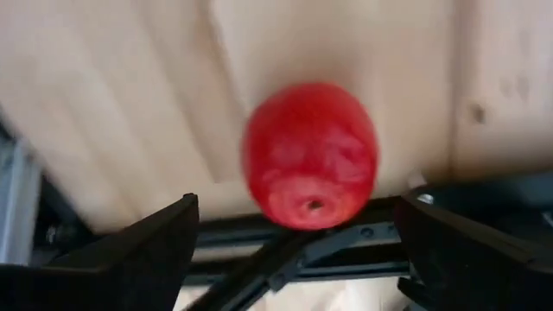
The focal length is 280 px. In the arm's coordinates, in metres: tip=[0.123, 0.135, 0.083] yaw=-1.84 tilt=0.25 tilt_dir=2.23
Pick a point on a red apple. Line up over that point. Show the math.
Red apple: pixel (312, 155)
Going straight down, the gripper lands at: (304, 170)
Offset right in the image ≈ 0.003 m
Offset up in the image ≈ 0.006 m
Image right, in the arm's axes = (cos(yaw), sin(yaw)) = (cos(-1.84), sin(-1.84)) = (-0.266, -0.964)
Image up, in the arm's axes = (-sin(yaw), cos(yaw)) = (0.964, -0.266)
Move = offset right × image right + offset up × image up = 0.003 × (-0.266, -0.964) + 0.006 × (0.964, -0.266) = (0.005, -0.004) m
Target = tip + move = (0.123, 0.135) + (0.005, -0.004) = (0.128, 0.131) m
Length of the move = √(0.005² + (-0.004)²) = 0.006 m
Lined up to begin with (within 0.02 m)? 0.006 < 0.02, so yes
